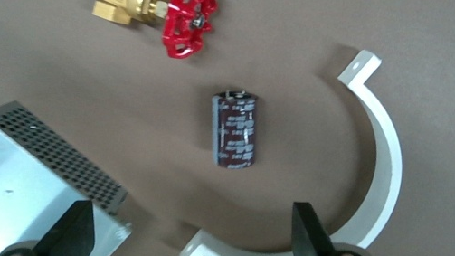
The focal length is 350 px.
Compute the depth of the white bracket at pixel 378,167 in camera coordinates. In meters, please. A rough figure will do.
I'd estimate 0.25m.
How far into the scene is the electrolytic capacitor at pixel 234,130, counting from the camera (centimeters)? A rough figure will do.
About 23cm from the camera.
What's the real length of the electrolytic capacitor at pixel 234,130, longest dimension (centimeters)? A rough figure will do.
5cm, roughly.
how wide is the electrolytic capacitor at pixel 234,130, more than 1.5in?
no
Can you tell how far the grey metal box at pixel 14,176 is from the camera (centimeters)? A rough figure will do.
23cm or so.
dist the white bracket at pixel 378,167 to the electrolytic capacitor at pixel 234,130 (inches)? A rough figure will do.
4in
